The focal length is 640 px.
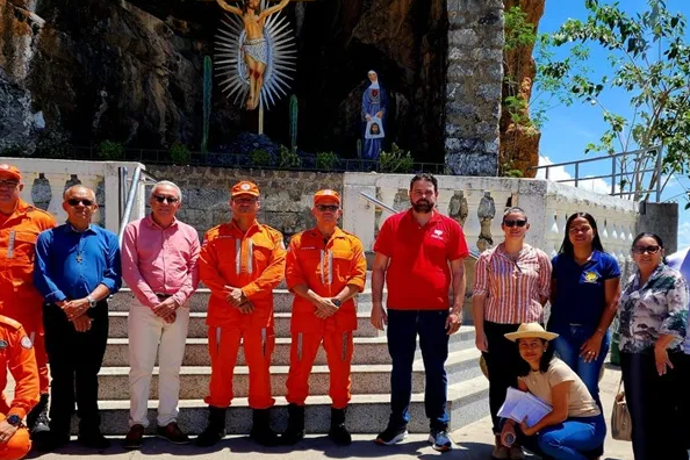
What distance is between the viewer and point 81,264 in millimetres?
4017

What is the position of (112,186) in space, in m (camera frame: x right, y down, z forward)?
(-2.27, -0.42, 6.18)

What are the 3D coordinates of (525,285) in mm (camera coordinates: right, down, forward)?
(1137, 349, 4120)

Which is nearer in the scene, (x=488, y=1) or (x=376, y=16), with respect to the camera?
(x=488, y=1)

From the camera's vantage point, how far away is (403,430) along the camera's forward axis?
4.39 m

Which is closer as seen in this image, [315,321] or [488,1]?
[315,321]

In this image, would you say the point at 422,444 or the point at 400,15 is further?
the point at 400,15

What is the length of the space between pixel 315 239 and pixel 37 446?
2.23m

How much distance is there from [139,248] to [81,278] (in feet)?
1.37

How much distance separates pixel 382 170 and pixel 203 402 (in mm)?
8565

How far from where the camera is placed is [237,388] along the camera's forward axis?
15.4 feet

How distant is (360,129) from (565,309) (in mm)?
10534

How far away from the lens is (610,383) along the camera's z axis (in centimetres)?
694

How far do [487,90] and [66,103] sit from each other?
8.08 meters

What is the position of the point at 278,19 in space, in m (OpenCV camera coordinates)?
(-1.52, -4.78, 14.68)

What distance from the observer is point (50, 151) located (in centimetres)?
1169

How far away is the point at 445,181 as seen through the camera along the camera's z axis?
21.0 ft

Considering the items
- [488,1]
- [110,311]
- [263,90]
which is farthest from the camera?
[263,90]

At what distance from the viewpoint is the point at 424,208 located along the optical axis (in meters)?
4.35

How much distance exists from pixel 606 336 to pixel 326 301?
1789 mm

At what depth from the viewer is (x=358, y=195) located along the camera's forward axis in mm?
6402

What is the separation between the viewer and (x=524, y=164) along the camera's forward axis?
15283 millimetres

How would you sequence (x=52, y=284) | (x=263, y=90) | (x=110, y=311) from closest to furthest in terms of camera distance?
(x=52, y=284), (x=110, y=311), (x=263, y=90)
